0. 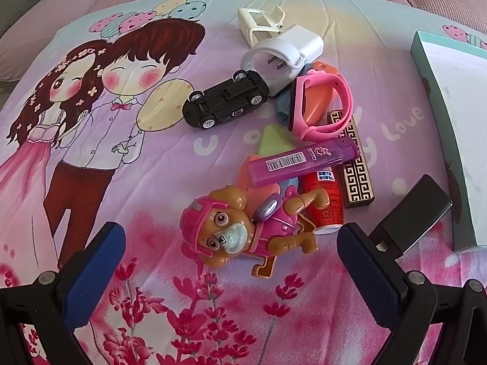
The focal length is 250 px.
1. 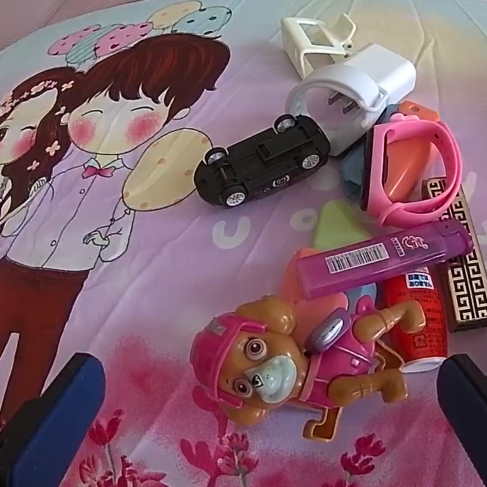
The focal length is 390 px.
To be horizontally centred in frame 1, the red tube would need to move left.
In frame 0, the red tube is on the right.
